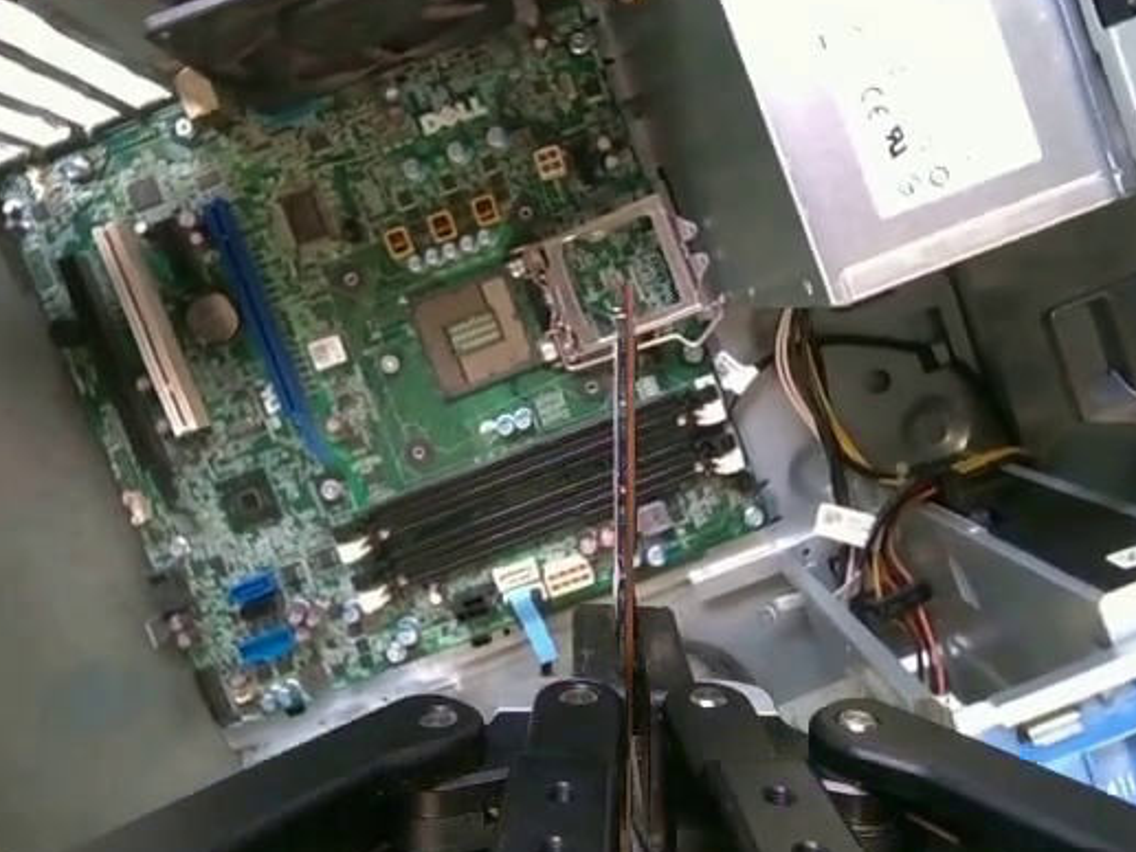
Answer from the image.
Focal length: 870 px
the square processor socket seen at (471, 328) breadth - 0.040 m.
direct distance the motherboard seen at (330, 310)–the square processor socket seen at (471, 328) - 0.057 m.
